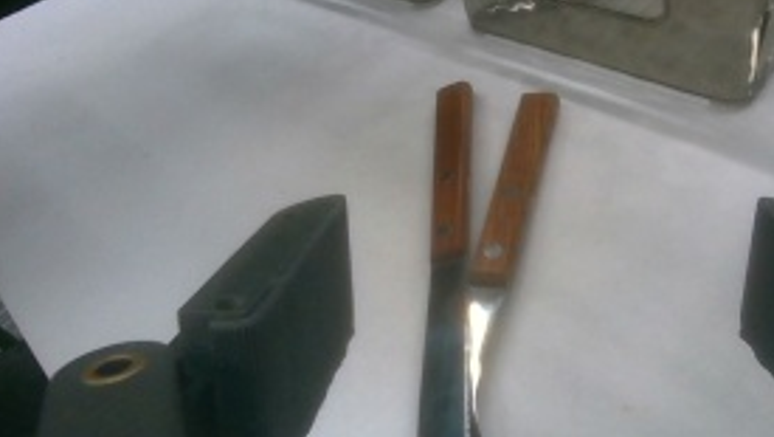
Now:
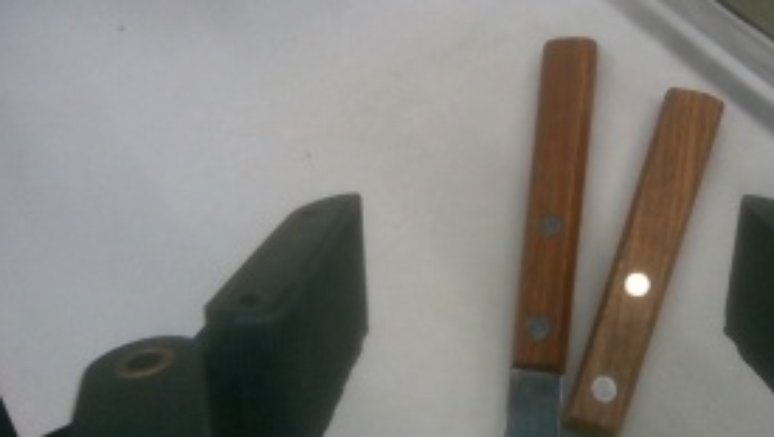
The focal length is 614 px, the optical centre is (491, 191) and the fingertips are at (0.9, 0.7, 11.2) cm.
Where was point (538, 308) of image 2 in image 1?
[444, 220]
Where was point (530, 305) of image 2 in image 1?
[439, 223]
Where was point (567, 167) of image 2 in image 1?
[455, 146]
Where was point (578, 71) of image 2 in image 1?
[458, 98]
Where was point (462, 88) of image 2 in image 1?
[386, 134]
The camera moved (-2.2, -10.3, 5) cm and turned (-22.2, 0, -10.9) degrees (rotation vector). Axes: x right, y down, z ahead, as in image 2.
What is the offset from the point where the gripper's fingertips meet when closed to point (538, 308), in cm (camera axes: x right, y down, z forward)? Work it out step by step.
Match in image 1: (444, 220)
Lens distortion: small
Without the rotation = (444, 220) rotated by (22.2, 0, 10.9) degrees = (460, -35)
Parallax in y = -35 - 308 = -343 px
Pixels from centre = -35 - 191 = -226 px
Depth = (focal length * move down - pixels from centre * move ahead) / parallax = (614 * (-10.3) - (-226) * 5) / (-343) = (-6324.2 - (-1130)) / (-343) = -5194.2 / (-343) = 15.1 cm
Right of the camera = (x - centre x) * depth / focal length = (538 - 491) * 15.1 / 614 = 1.2 cm
Down from the camera = (y - centre y) * depth / focal length = (308 - 191) * 15.1 / 614 = 2.9 cm
From the fingertips = (right, down, depth) - fingertips = (1.2, 2.9, 15.1) - (0.9, 0.7, 11.2) = (0.3, 2.2, 3.9) cm
Would the fingertips close on that exact spot? no
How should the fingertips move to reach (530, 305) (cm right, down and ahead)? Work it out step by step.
Match in image 1: (439, 223)
Lens distortion: small
Without the rotation = (439, 223) rotated by (22.2, 0, 10.9) degrees = (454, -33)
Parallax in y = -33 - 305 = -338 px
Pixels from centre = -33 - 191 = -224 px
Depth = (focal length * move down - pixels from centre * move ahead) / parallax = (614 * (-10.3) - (-224) * 5) / (-338) = (-6324.2 - (-1120)) / (-338) = -5204.2 / (-338) = 15.4 cm
Right of the camera = (x - centre x) * depth / focal length = (530 - 491) * 15.4 / 614 = 1.0 cm
Down from the camera = (y - centre y) * depth / focal length = (305 - 191) * 15.4 / 614 = 2.9 cm
From the fingertips = (right, down, depth) - fingertips = (1.0, 2.9, 15.4) - (0.9, 0.7, 11.2) = (0.1, 2.2, 4.2) cm
Would the fingertips close on that exact spot? no
